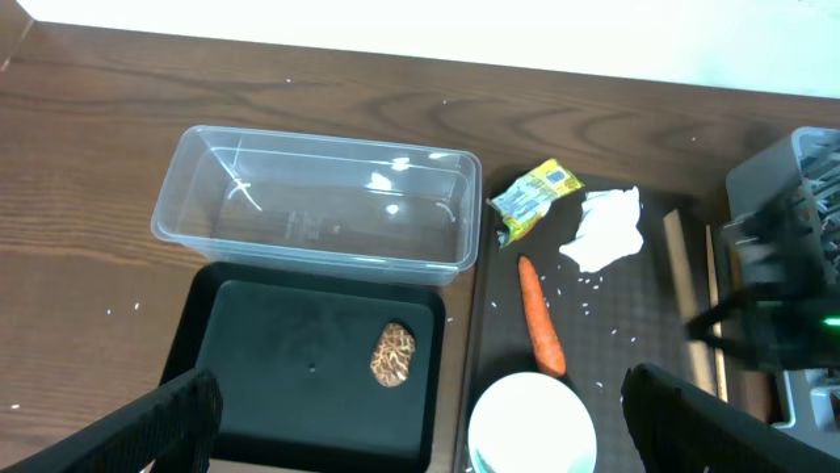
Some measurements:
Would a rule saying the gripper must be to the right of the yellow-green snack wrapper, in the camera's view, be satisfied? Answer: no
Would nudging the yellow-green snack wrapper a little to the left in the camera's view make the gap between the yellow-green snack wrapper and the gripper smaller or larger? Answer: smaller
Which side, right or left, should the arm veer to deliberately nudge the black tray seen at <281, 329>? Answer: left
